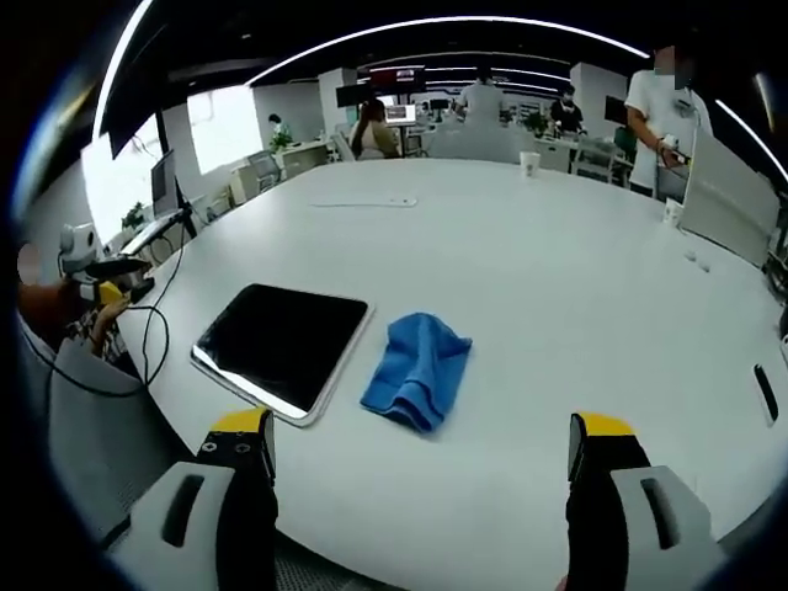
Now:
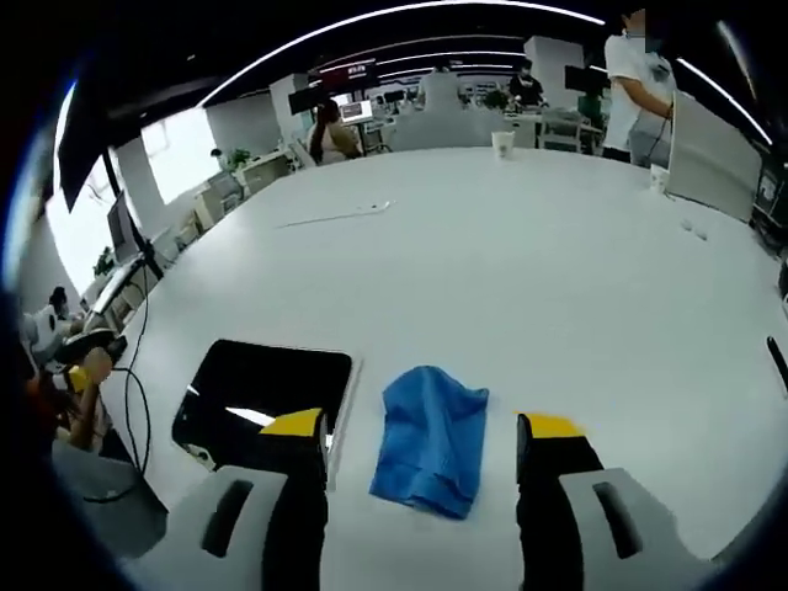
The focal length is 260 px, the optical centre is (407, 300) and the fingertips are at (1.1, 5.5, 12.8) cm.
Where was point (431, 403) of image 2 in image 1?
[423, 340]
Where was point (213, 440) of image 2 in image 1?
[230, 358]
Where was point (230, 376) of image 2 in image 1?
[259, 311]
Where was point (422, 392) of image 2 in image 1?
[419, 328]
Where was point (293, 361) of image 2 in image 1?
[317, 303]
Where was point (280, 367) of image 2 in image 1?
[304, 307]
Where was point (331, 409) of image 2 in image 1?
[343, 339]
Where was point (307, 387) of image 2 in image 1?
[325, 323]
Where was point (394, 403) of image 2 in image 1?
[395, 336]
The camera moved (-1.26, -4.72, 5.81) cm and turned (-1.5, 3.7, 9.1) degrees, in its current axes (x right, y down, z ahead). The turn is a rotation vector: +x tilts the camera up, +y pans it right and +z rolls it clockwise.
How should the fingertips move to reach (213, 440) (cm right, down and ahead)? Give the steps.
In image 1: (230, 358)
Lens distortion: too large to triangulate
Depth ≈ 17.7 cm
Right of the camera ≈ -19.5 cm
Down from the camera ≈ 14.1 cm
Offset = (right, down, depth) − fingertips = (-19.5, 14.1, 17.7) − (1.1, 5.5, 12.8) = (-20.6, 8.6, 4.9) cm
If I closed now, would that point be between the fingertips? no
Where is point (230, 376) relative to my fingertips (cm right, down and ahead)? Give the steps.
In image 1: (259, 311)
Lens distortion: too large to triangulate
Depth ≈ 23.7 cm
Right of the camera ≈ -20.2 cm
Down from the camera ≈ 8.7 cm
Offset = (right, down, depth) − fingertips = (-20.2, 8.7, 23.7) − (1.1, 5.5, 12.8) = (-21.3, 3.2, 10.9) cm
If I closed now, would that point be between the fingertips? no
